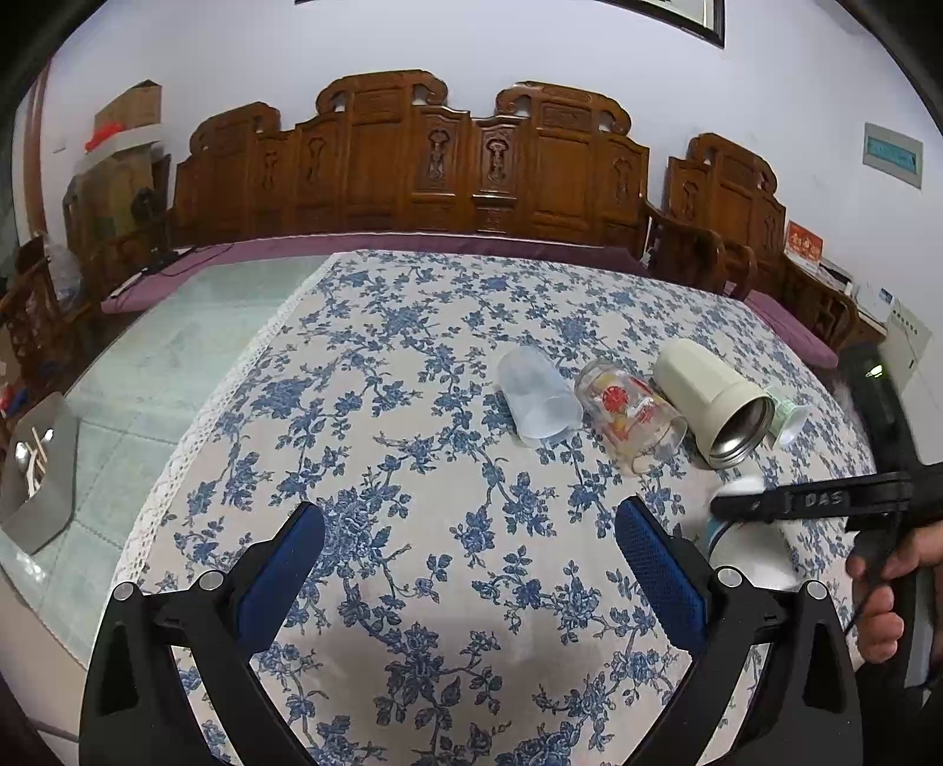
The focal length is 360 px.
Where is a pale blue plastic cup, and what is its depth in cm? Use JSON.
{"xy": [537, 398], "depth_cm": 29.2}
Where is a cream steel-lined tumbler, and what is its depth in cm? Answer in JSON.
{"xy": [714, 400], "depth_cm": 27.9}
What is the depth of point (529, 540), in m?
0.246
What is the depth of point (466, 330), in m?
0.461
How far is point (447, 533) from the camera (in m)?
0.246
